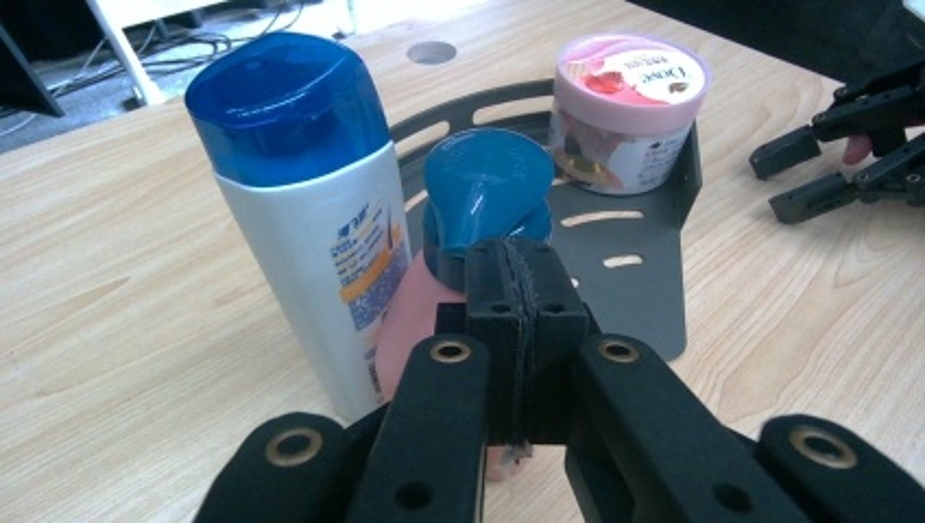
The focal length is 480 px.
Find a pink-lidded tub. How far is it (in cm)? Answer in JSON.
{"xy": [627, 107], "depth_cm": 27.5}
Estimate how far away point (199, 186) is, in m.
0.339
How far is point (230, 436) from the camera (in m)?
0.222
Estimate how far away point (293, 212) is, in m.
0.128
